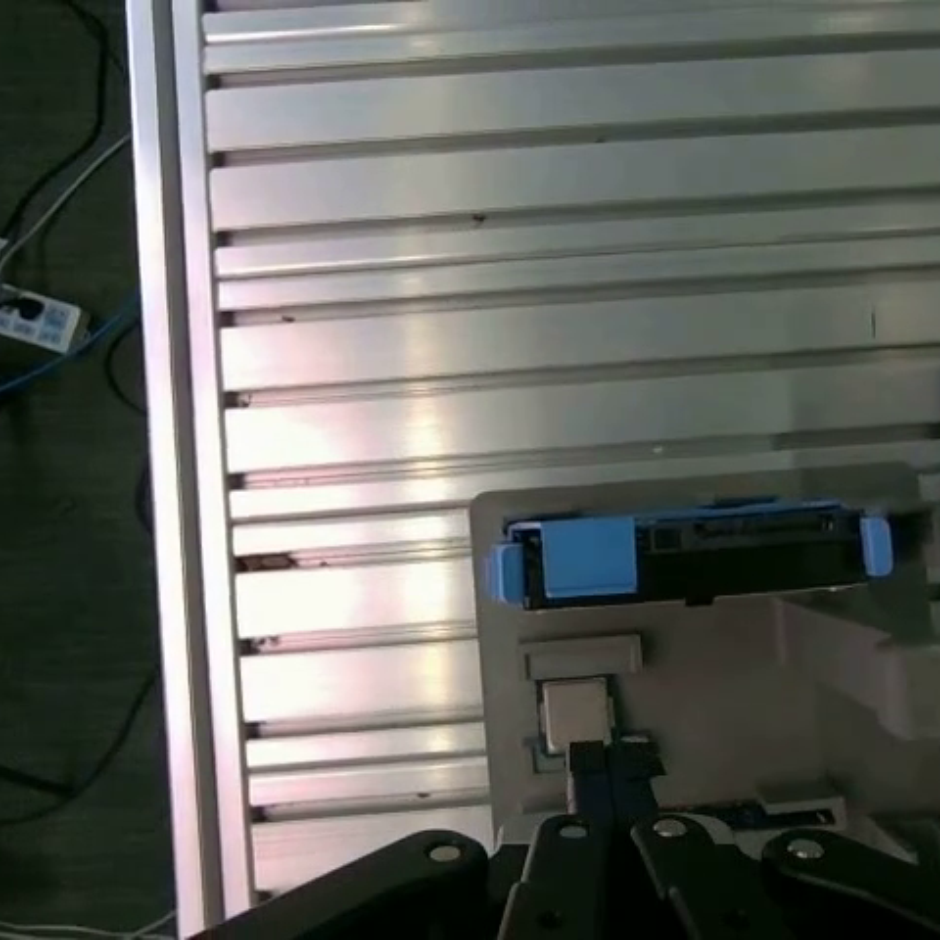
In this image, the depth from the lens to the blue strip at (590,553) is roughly 21.8 cm.
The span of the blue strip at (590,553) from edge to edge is 2.6 cm.
